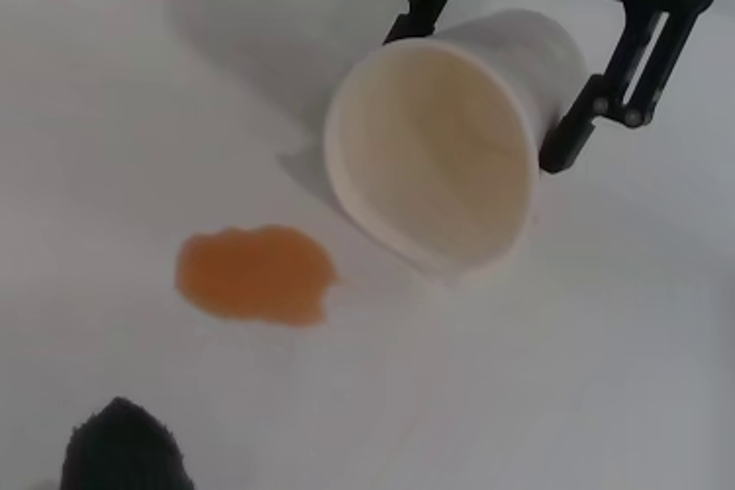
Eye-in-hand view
the blot overall length = 5 cm.
depth at the white cup = 39 cm.
